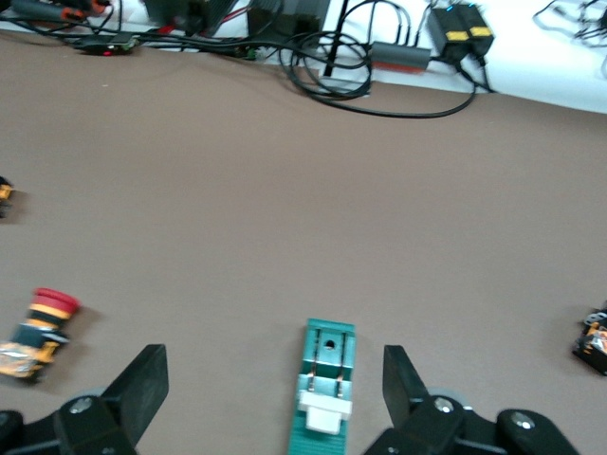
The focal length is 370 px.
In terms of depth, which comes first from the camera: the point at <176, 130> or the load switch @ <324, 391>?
The load switch @ <324, 391> is in front.

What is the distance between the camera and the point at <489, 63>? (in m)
0.609 m or so.

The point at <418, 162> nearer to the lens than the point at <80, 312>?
No.

